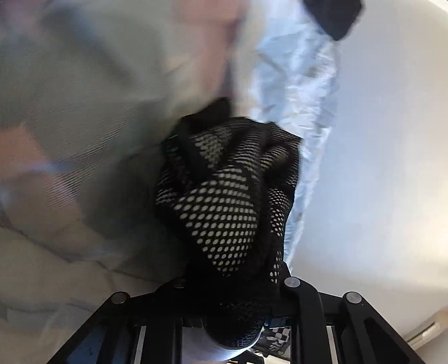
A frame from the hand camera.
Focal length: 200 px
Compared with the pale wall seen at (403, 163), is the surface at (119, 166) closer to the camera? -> Yes
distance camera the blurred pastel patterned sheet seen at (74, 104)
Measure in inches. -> ~2.3 inches
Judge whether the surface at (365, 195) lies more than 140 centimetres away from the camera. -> No
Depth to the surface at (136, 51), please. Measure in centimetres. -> ~7.2 centimetres
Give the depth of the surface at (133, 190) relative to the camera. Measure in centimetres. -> ~10.0 centimetres
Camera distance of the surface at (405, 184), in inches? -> ~25.5 inches
